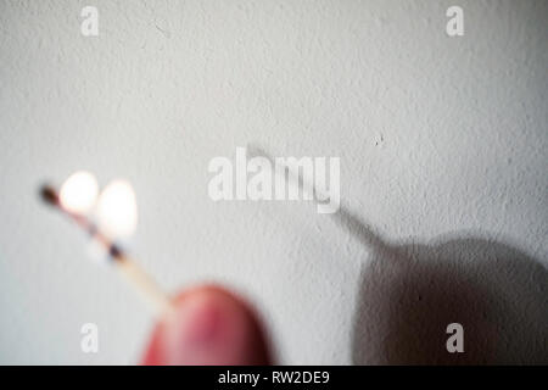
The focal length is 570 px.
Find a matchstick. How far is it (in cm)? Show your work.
Pixel: (116, 256)
Edges: (43, 187), (172, 311)
Apparent span = √((172 − 43)² + (311 − 187)²) = 179 px
Actual span ≈ 3.2 cm
Depth = focal length × actual span / apparent span = 570 × 3.2 / 179 = 10.2 cm
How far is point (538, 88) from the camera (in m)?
0.100
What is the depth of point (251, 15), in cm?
9.9
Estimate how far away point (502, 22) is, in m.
0.099
